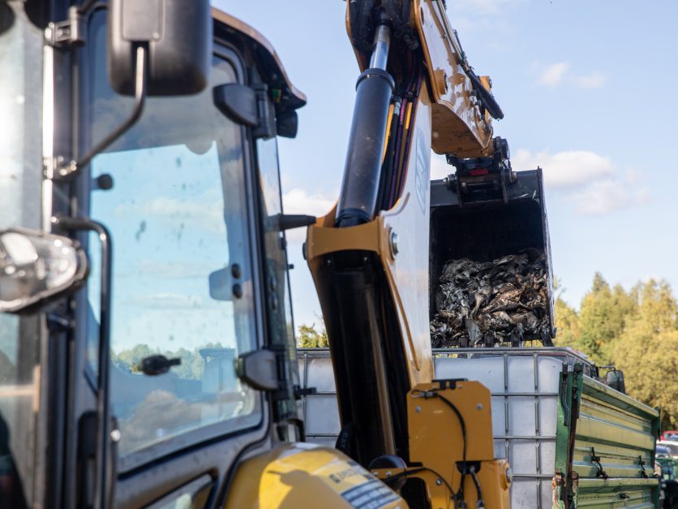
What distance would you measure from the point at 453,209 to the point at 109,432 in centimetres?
688

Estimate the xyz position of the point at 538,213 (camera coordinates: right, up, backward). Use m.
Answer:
(1.84, 0.37, -8.31)

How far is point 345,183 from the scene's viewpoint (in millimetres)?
3455

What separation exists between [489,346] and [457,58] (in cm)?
358

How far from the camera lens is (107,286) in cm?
156

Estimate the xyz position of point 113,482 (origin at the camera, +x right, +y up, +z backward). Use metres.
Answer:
(-0.40, -0.40, -1.59)

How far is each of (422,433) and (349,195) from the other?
925 mm

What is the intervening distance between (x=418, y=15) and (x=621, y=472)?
3.81 metres

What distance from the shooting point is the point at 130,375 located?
189cm

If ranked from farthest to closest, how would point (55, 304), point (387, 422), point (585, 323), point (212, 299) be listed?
1. point (585, 323)
2. point (387, 422)
3. point (212, 299)
4. point (55, 304)

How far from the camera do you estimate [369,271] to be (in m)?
3.35

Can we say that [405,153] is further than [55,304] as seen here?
Yes

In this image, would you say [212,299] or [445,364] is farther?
[445,364]

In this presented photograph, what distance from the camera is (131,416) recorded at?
1.86 metres

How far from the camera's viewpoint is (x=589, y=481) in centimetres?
523

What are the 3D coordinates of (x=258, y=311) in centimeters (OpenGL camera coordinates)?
(-21, -15, -235)

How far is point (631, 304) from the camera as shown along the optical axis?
46919mm

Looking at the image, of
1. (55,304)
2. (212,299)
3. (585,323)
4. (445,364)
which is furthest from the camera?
(585,323)

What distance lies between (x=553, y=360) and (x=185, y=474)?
3810 millimetres

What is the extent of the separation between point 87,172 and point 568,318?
44.2 meters

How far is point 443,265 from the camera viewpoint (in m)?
8.30

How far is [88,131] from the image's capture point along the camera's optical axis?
179 cm

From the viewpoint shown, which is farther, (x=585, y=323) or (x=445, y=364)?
(x=585, y=323)
